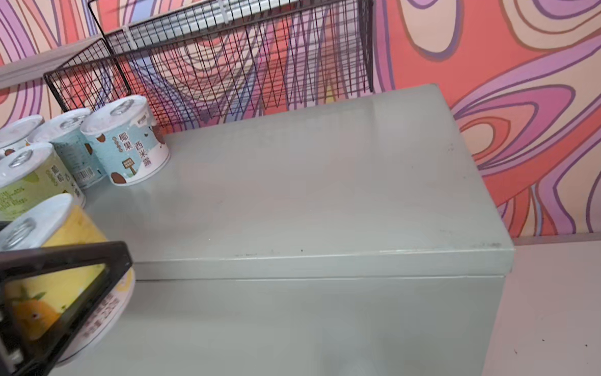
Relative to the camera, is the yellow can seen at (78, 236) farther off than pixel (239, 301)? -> No
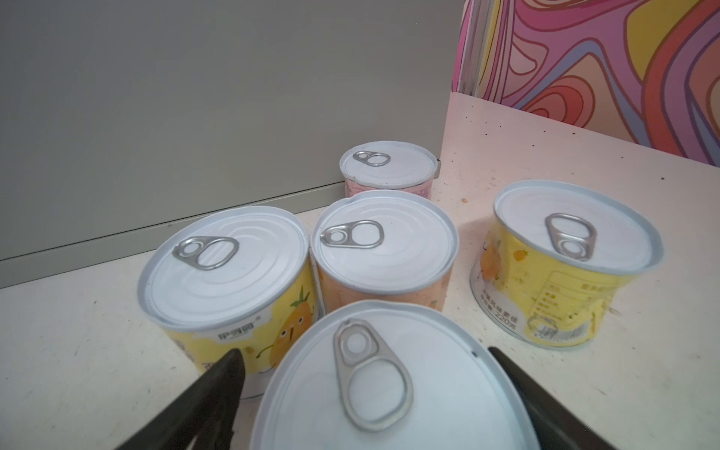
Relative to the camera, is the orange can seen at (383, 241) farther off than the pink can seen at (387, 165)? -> No
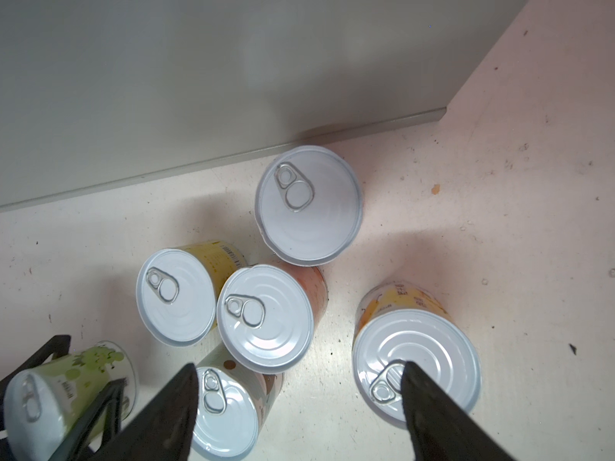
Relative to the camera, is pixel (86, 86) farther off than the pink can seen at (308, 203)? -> No
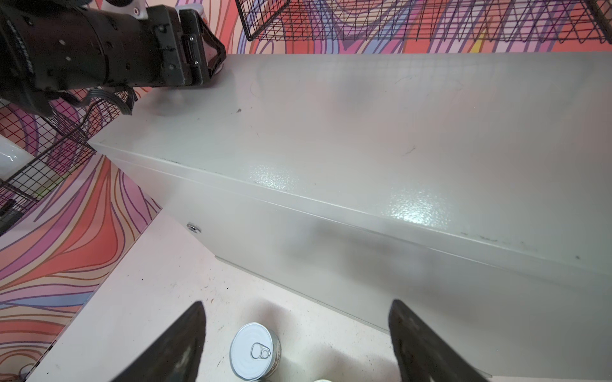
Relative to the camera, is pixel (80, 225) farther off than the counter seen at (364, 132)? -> Yes
